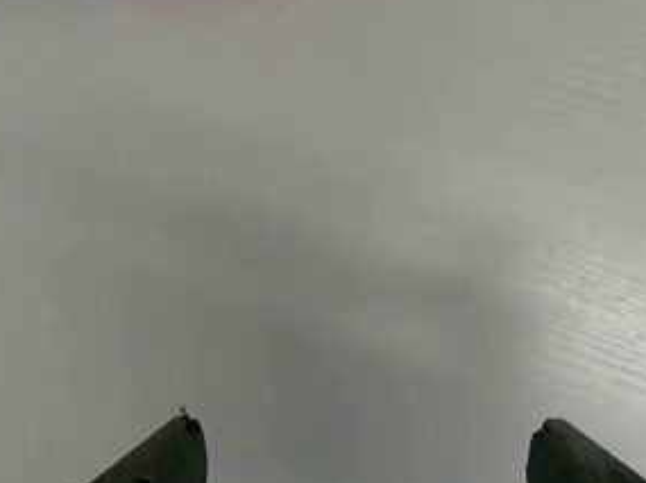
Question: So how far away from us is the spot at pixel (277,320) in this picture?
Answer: Roughly 32cm

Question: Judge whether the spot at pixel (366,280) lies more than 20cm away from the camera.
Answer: Yep

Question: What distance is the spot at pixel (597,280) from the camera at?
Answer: Roughly 30cm

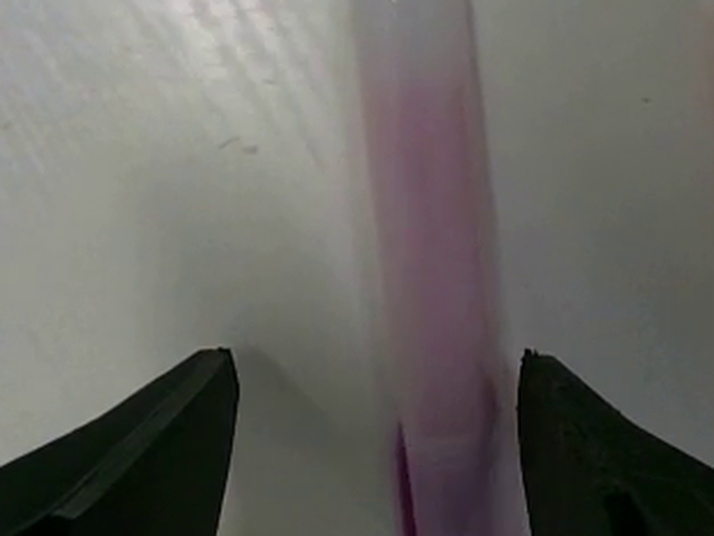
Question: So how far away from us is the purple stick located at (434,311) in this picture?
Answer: Roughly 15cm

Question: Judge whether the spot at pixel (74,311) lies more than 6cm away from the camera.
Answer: Yep

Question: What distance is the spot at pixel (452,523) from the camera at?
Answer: Roughly 16cm

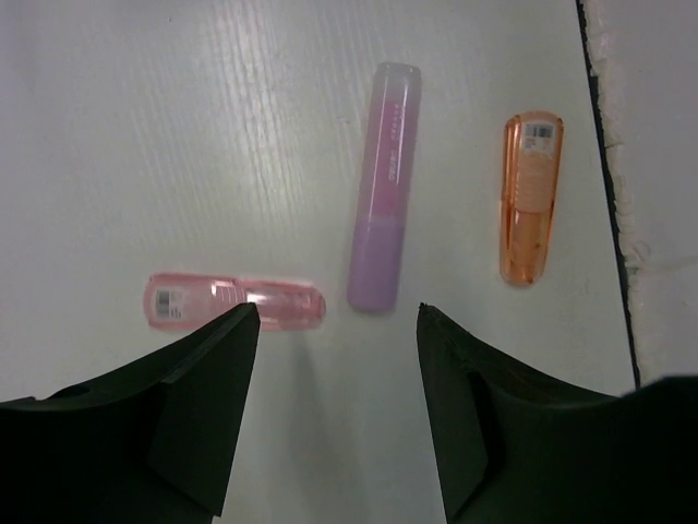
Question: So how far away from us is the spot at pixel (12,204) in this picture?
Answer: Roughly 21cm

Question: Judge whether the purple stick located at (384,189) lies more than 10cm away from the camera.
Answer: Yep

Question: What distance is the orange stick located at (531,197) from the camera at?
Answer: Roughly 21cm

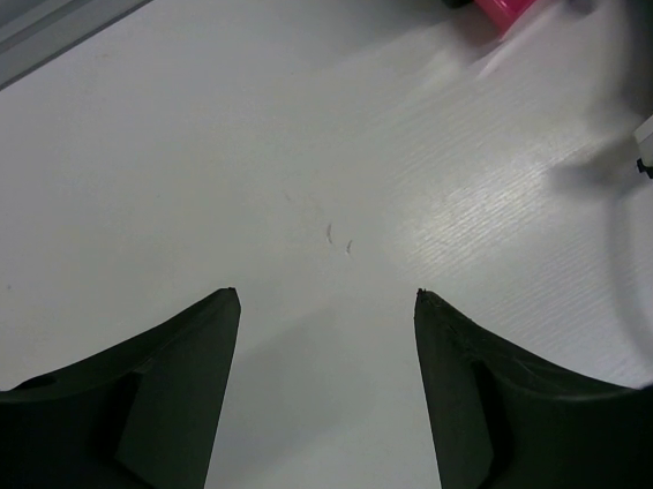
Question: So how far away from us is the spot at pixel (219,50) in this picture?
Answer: Roughly 33cm

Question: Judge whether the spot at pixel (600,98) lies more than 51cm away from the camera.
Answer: Nope

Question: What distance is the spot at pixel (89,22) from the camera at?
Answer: Roughly 34cm

